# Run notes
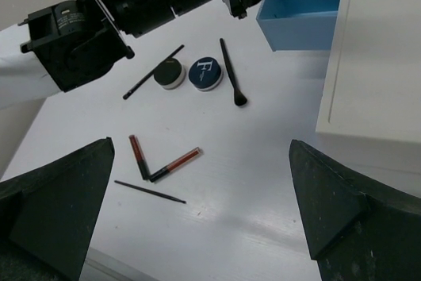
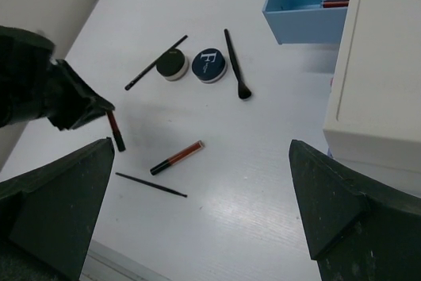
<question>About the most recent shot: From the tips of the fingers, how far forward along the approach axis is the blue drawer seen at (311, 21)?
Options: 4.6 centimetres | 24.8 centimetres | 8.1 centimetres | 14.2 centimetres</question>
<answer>24.8 centimetres</answer>
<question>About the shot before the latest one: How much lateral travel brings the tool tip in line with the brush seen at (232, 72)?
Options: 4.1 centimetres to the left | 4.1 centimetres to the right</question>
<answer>4.1 centimetres to the right</answer>
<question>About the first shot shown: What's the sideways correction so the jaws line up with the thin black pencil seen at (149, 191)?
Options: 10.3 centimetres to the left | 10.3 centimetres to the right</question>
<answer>10.3 centimetres to the left</answer>
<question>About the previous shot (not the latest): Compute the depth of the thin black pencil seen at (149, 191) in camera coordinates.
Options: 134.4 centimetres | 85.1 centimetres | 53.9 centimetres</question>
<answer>53.9 centimetres</answer>
